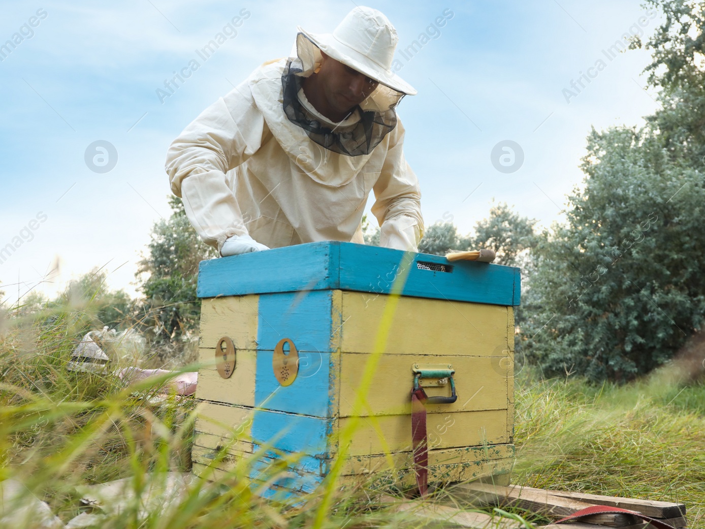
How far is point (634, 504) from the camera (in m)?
1.51
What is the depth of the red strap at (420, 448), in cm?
155.5
